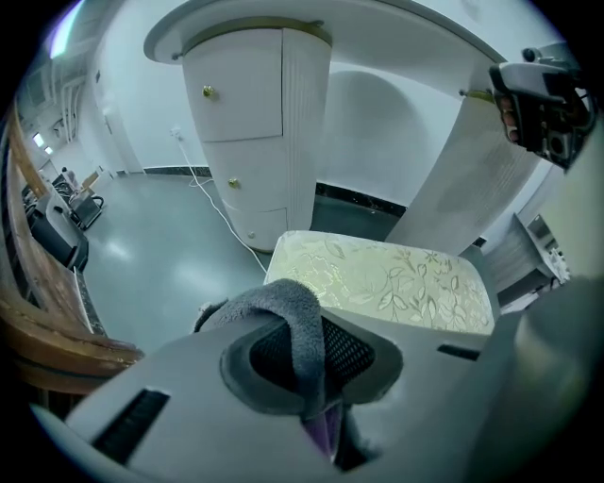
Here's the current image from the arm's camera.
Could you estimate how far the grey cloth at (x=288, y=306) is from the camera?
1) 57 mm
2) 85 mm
2) 85 mm
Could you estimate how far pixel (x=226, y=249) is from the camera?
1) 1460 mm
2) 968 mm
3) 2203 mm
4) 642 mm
4) 642 mm
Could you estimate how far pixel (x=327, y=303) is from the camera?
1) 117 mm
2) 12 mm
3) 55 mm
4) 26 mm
1) 117 mm
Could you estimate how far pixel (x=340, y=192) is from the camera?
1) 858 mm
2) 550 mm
1) 858 mm
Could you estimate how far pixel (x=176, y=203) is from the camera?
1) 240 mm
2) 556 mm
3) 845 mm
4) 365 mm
3) 845 mm
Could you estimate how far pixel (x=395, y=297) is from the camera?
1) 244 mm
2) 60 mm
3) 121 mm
3) 121 mm
